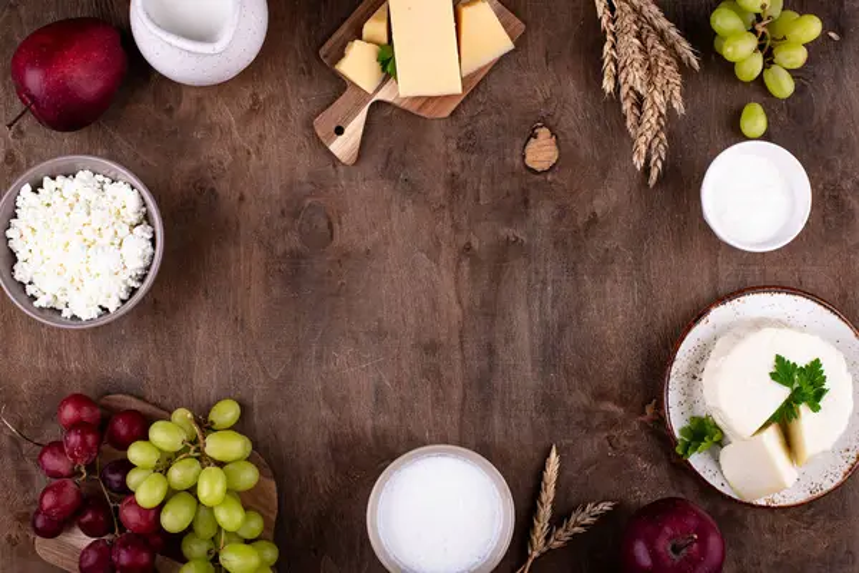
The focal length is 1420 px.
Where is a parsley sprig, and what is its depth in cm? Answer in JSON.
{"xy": [799, 387], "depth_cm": 89.1}
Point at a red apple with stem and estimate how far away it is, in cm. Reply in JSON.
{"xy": [69, 72], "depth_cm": 88.6}
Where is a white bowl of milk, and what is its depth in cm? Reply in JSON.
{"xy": [756, 196], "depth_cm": 92.1}
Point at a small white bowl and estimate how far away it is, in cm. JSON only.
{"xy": [789, 176], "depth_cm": 92.3}
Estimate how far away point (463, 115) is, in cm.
94.2
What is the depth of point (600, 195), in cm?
94.3
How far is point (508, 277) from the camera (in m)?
0.941
